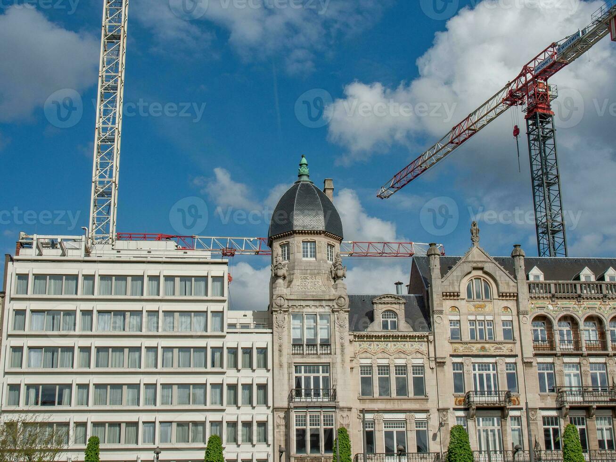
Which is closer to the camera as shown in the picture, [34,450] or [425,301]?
[34,450]

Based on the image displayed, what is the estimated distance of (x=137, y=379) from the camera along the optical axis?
2576 inches

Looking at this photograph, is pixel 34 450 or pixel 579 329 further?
pixel 579 329

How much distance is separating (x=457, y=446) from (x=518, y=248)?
20.3 metres

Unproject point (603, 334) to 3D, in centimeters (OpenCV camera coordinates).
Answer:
(2596, 914, 6950)

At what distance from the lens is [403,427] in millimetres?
65188

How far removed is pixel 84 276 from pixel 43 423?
12.5 meters

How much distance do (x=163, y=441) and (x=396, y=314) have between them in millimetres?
22203

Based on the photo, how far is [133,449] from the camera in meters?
63.7

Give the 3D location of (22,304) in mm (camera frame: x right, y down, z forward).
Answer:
(-23984, 6204, 66438)

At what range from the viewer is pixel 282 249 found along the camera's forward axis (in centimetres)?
7088

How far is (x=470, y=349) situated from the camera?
67625mm

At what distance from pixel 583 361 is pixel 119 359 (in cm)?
3964

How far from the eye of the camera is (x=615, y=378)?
68250 mm

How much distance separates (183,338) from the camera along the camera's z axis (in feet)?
220

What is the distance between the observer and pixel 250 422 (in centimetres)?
6494

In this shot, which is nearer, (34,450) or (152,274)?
(34,450)

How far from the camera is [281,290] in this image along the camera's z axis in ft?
221

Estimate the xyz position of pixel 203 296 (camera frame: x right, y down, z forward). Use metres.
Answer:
(-9.01, 5.69, 68.31)

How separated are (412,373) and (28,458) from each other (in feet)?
101

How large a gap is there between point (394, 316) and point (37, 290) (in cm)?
3061
